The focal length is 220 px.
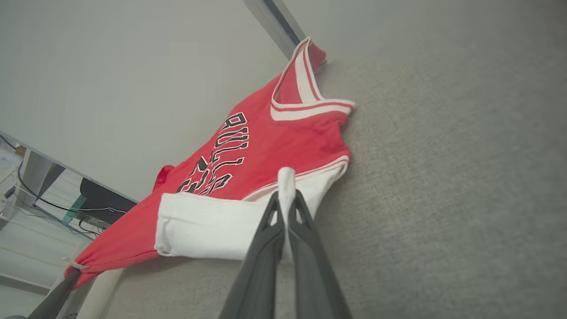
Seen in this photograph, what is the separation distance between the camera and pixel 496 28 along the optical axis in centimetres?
13.9

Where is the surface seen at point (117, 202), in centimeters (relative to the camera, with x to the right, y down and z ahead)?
(-105.2, 17.0, 136.3)

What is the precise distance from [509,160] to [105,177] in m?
1.260

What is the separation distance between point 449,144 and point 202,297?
0.684 ft

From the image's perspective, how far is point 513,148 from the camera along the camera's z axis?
9.6cm

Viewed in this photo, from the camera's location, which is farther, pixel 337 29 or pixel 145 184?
pixel 145 184

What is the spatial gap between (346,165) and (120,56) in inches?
30.31

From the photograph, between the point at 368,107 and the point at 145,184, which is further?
the point at 145,184

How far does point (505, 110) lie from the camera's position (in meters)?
0.107

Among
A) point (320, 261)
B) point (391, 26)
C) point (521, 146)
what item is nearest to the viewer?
point (320, 261)

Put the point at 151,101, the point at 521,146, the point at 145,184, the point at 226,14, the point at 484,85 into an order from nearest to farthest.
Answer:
the point at 521,146 → the point at 484,85 → the point at 226,14 → the point at 151,101 → the point at 145,184

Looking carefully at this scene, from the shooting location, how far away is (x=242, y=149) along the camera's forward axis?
27.3 cm

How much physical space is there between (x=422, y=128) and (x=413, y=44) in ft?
0.355

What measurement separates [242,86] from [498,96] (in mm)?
638

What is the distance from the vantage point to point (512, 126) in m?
0.101

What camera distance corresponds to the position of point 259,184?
19.3 centimetres

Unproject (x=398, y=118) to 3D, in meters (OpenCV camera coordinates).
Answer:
(0.081, -0.041, 0.152)

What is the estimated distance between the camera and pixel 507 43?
12.7 cm

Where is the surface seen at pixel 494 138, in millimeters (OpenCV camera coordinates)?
(105, -19, 104)

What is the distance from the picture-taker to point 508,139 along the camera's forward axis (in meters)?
0.099

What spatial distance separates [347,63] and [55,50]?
85.0 centimetres

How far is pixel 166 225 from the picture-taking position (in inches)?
6.07

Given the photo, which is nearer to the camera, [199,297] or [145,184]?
[199,297]
